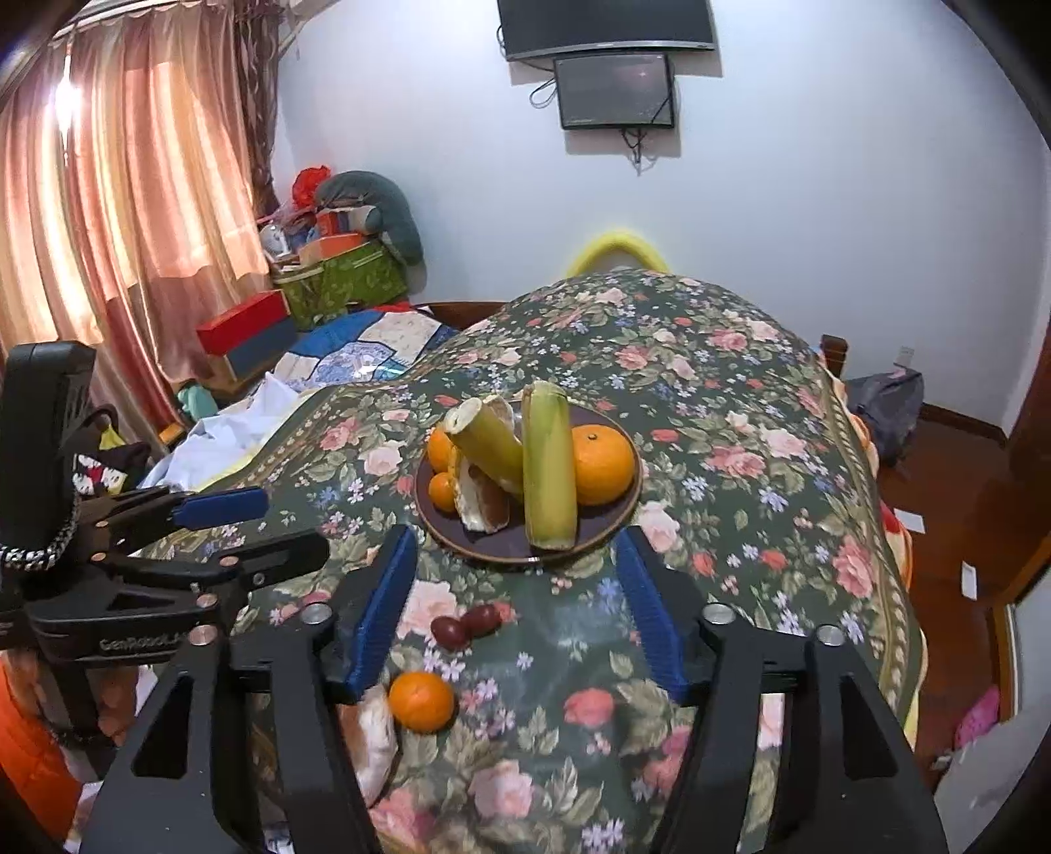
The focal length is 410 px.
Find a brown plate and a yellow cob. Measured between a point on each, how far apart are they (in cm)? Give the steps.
Brown plate: pixel (509, 546), depth ≈ 29.7 cm
Yellow cob: pixel (545, 407), depth ≈ 27.6 cm
Offset in the image plane ≈ 10.5 cm
Depth offset = 29.7 − 27.6 = 2.1 cm
Total distance = √(offset in the image plane² + depth offset²) = √(10.5² + 2.1²) = 10.7 cm
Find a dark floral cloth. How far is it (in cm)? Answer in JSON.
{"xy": [559, 751], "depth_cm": 17.1}
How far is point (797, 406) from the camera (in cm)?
42.4
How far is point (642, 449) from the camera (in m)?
0.371
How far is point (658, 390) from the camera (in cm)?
45.1
